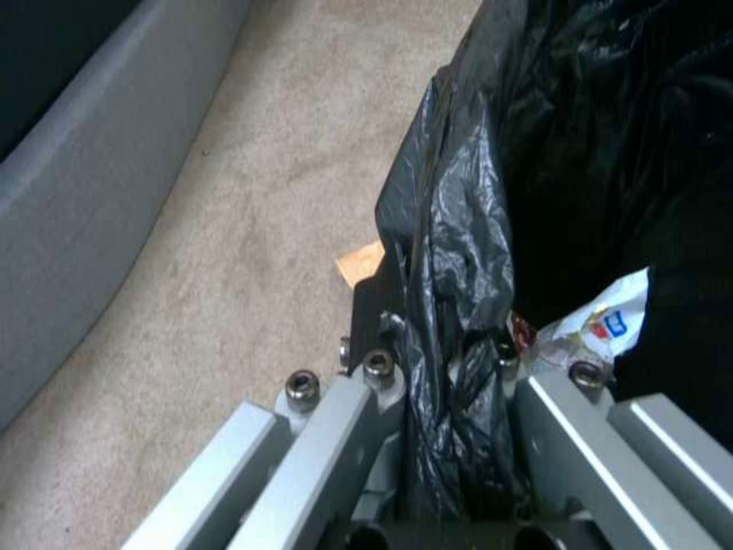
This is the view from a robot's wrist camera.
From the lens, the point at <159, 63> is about 575mm away.
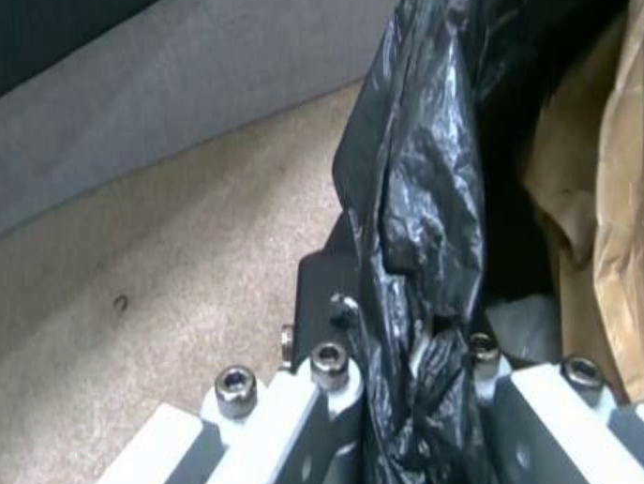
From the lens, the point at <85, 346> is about 449mm away.
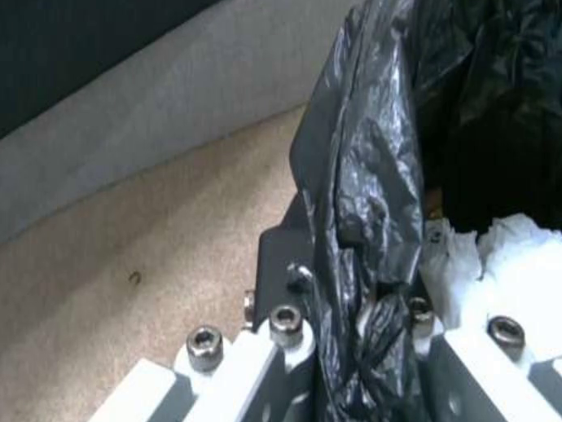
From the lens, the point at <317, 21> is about 537mm away.
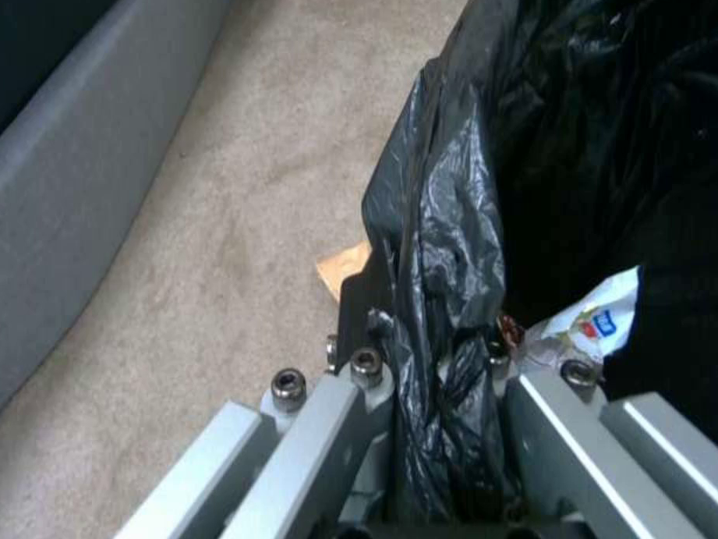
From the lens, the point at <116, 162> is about 551mm away.
